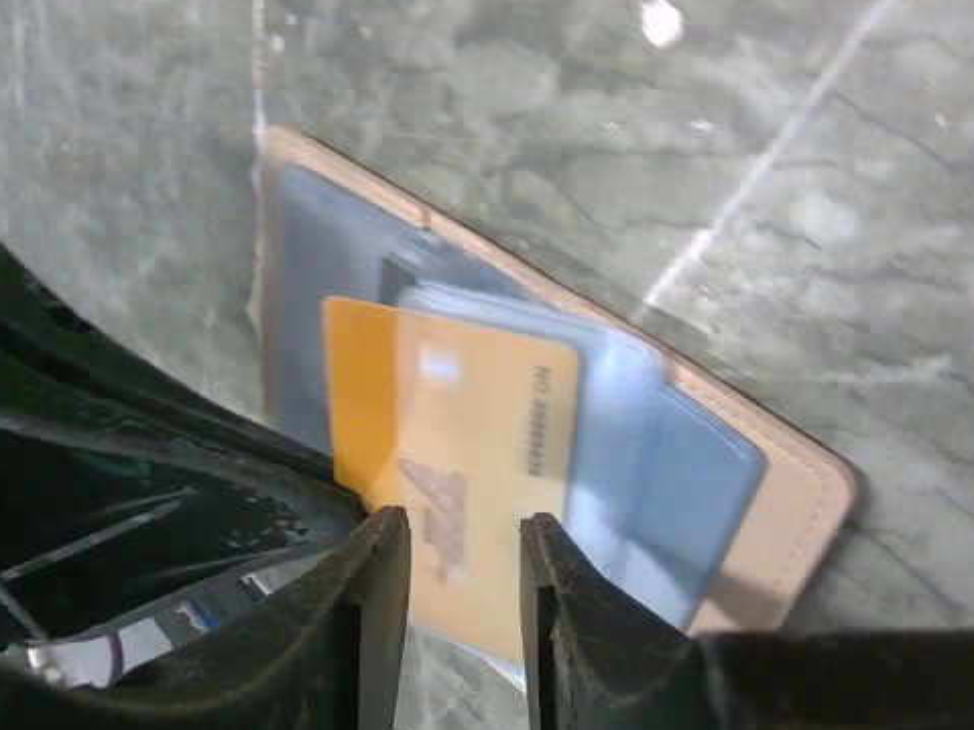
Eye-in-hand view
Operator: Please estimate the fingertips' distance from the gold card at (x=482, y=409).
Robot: 24 millimeters
